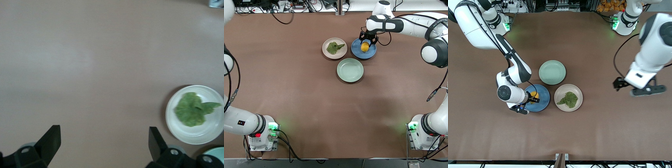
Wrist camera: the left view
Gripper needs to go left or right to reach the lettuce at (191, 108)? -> right
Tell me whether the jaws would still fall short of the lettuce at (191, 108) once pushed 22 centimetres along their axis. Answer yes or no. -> Yes
